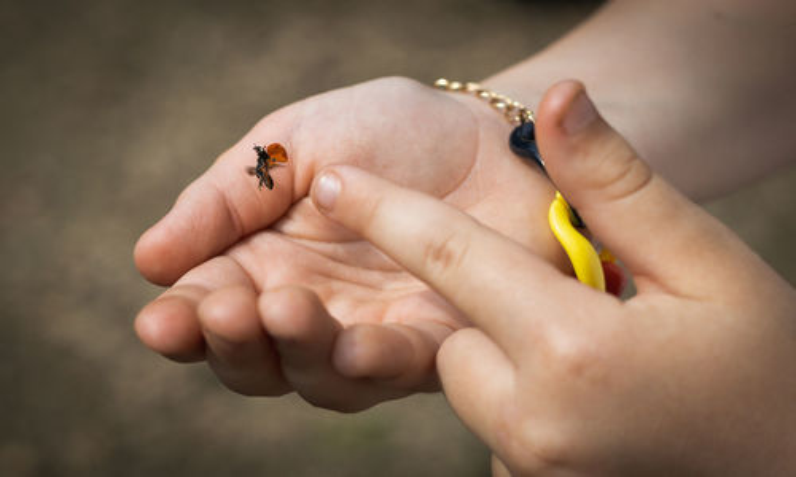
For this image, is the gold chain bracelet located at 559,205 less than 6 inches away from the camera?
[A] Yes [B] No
[B] No
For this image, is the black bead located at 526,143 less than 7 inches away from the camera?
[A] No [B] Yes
[A] No
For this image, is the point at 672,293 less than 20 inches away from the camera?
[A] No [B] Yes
[B] Yes
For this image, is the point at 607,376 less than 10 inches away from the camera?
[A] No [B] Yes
[B] Yes
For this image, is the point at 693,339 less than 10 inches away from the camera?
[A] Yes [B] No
[A] Yes
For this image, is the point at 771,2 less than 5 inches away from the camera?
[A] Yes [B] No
[B] No
